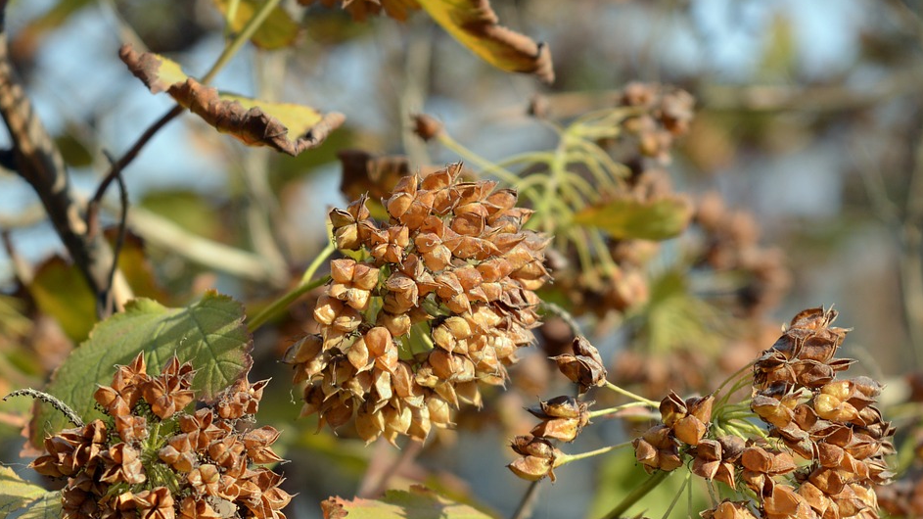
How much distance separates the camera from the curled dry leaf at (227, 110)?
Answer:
Its depth is about 23.0 centimeters.
